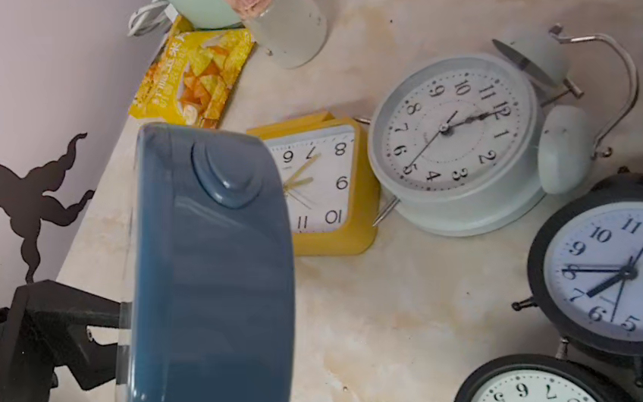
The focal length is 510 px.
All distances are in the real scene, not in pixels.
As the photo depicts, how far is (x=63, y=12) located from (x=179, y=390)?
25.95 inches

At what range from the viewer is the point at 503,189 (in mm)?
372

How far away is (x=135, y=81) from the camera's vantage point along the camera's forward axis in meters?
0.742

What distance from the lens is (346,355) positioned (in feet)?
1.388

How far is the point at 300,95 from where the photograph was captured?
0.537m

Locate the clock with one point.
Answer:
(206, 338)

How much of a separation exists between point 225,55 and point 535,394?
0.415m

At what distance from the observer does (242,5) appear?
0.470 meters

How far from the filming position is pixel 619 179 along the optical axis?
0.364 meters

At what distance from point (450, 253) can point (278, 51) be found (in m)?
0.244

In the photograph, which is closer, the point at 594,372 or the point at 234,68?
the point at 594,372

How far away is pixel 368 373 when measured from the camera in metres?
0.411

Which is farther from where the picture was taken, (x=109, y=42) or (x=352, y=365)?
(x=109, y=42)

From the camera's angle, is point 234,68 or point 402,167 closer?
point 402,167

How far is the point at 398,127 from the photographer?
42.0cm

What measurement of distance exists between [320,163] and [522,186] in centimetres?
15.0

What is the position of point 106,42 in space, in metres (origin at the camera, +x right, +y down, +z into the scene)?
(-0.304, -0.215, 0.689)

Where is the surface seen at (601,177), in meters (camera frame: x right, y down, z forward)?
(0.163, -0.011, 0.391)
